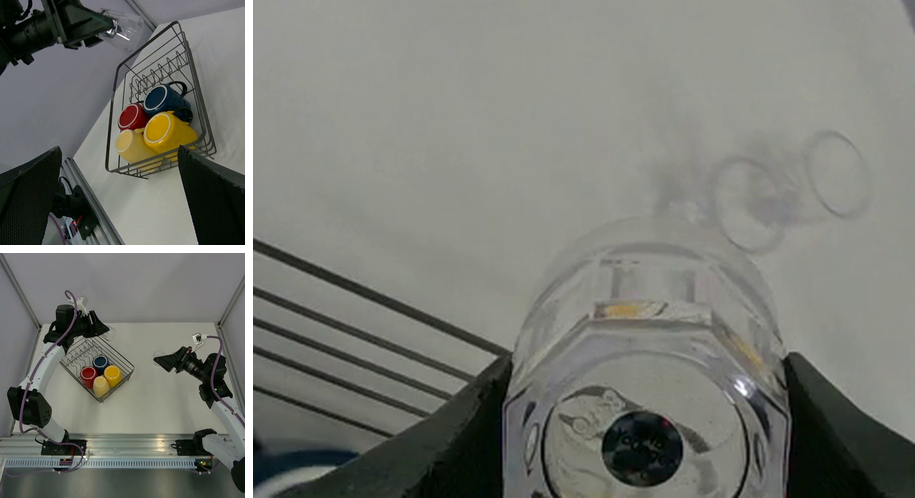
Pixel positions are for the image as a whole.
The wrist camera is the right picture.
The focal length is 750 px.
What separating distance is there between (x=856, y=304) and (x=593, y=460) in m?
0.524

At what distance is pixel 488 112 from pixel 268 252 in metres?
0.155

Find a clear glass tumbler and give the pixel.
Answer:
(647,431)

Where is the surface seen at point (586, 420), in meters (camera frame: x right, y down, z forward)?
(0.000, 0.027, 0.119)

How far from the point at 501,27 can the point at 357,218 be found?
0.529ft

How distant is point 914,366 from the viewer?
0.613 m

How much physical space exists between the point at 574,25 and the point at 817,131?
23.0 cm

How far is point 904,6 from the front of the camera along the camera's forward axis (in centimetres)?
72.9

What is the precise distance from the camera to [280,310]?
0.391m

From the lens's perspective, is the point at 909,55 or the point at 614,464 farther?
the point at 909,55

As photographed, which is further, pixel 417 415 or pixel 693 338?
pixel 417 415

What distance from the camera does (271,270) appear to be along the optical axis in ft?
1.295

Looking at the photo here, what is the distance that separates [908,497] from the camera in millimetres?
75

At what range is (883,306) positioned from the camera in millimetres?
611

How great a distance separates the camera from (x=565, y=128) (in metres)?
0.500

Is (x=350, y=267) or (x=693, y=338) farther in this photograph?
(x=350, y=267)

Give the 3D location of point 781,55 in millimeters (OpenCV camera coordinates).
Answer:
(165, -162, 620)

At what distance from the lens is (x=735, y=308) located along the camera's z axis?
5.24 inches
